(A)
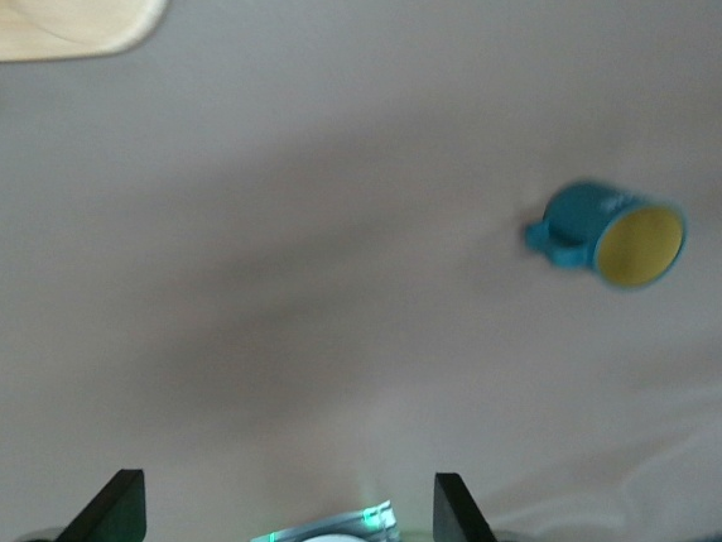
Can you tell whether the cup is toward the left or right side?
right
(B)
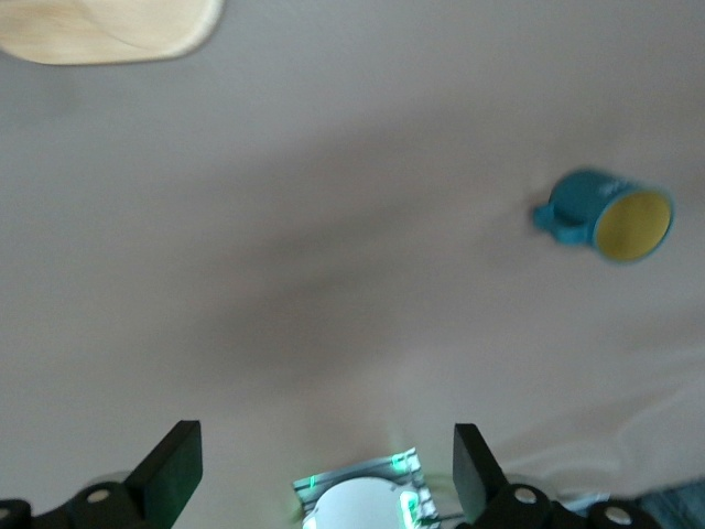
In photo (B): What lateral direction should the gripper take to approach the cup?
right
